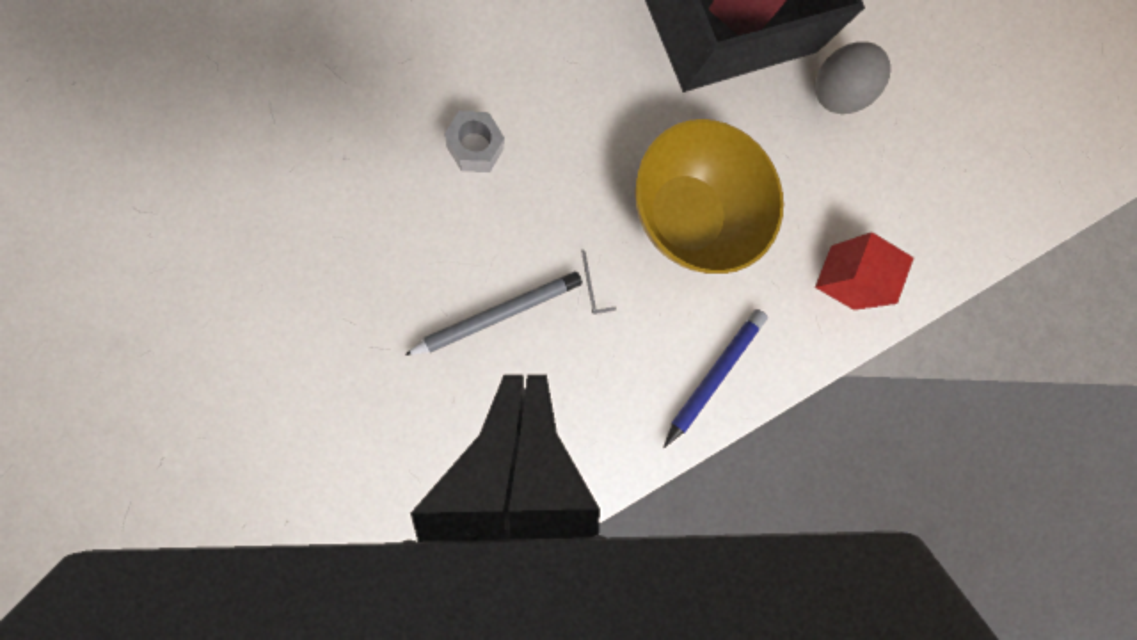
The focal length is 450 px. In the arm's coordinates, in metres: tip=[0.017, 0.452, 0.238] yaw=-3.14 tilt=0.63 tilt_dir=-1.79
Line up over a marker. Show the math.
Marker: at (496, 313)
Spot straight below the gripper: (501, 376)
Error right in the image ≈ -0.004 m
Error up in the image ≈ 0.047 m
Image right, in the arm's axes = (cos(yaw), sin(yaw)) = (cos(-3.14), sin(-3.14)) = (-1.000, -0.002)
Image up, in the arm's axes = (-sin(yaw), cos(yaw)) = (0.002, -1.000)
Move = error right × image right + error up × image up = -0.004 × (-1.000, -0.002) + 0.047 × (0.002, -1.000) = (0.004, -0.047) m
New position = tip + move = (0.017, 0.452) + (0.004, -0.047) = (0.021, 0.405) m
Distance to move = √(0.004² + (-0.047)²) = 0.047 m
Lined up to begin with (within 0.02 m)? 0.047 ≥ 0.02, so no
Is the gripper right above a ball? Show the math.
Ball: at (853, 77)
Spot straight below the gripper: (501, 376)
Error right in the image ≈ 0.288 m
Error up in the image ≈ 0.244 m
Image right, in the arm's axes = (cos(yaw), sin(yaw)) = (cos(-3.14), sin(-3.14)) = (-1.000, -0.002)
Image up, in the arm's axes = (-sin(yaw), cos(yaw)) = (0.002, -1.000)
Move = error right × image right + error up × image up = 0.288 × (-1.000, -0.002) + 0.244 × (0.002, -1.000) = (-0.288, -0.245) m
New position = tip + move = (0.017, 0.452) + (-0.288, -0.245) = (-0.271, 0.207) m
Distance to move = √((-0.288)² + (-0.245)²) = 0.378 m
Lined up (within 0.02 m)? 0.378 ≥ 0.02, so no
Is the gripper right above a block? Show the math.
Block: at (864, 272)
Spot straight below the gripper: (501, 376)
Error right in the image ≈ 0.287 m
Error up in the image ≈ 0.079 m
Image right, in the arm's axes = (cos(yaw), sin(yaw)) = (cos(-3.14), sin(-3.14)) = (-1.000, -0.002)
Image up, in the arm's axes = (-sin(yaw), cos(yaw)) = (0.002, -1.000)
Move = error right × image right + error up × image up = 0.287 × (-1.000, -0.002) + 0.079 × (0.002, -1.000) = (-0.287, -0.080) m
New position = tip + move = (0.017, 0.452) + (-0.287, -0.080) = (-0.270, 0.372) m
Distance to move = √((-0.287)² + (-0.080)²) = 0.298 m
Lined up (within 0.02 m)? 0.298 ≥ 0.02, so no
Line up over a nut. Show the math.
Nut: at (478, 128)
Spot straight below the gripper: (501, 376)
Error right in the image ≈ -0.018 m
Error up in the image ≈ 0.192 m
Image right, in the arm's axes = (cos(yaw), sin(yaw)) = (cos(-3.14), sin(-3.14)) = (-1.000, -0.002)
Image up, in the arm's axes = (-sin(yaw), cos(yaw)) = (0.002, -1.000)
Move = error right × image right + error up × image up = -0.018 × (-1.000, -0.002) + 0.192 × (0.002, -1.000) = (0.018, -0.192) m
New position = tip + move = (0.017, 0.452) + (0.018, -0.192) = (0.035, 0.260) m
Distance to move = √(0.018² + (-0.192)²) = 0.193 m
Lined up to begin with (within 0.02 m)? 0.193 ≥ 0.02, so no
